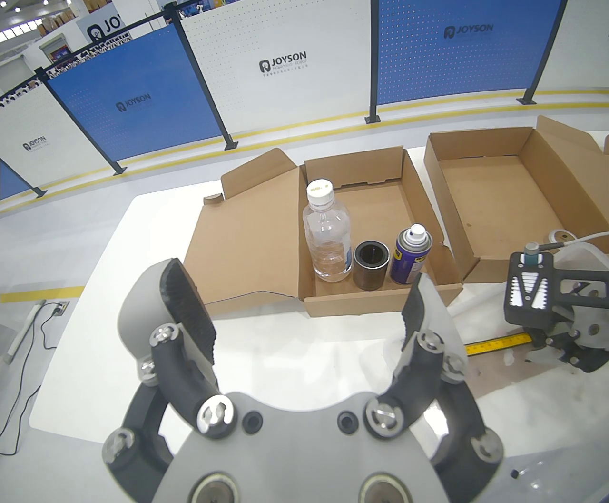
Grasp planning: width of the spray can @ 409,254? 0.042 metres.
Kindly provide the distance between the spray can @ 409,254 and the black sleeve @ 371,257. 0.058 metres.
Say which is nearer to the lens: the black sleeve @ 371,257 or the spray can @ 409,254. The spray can.
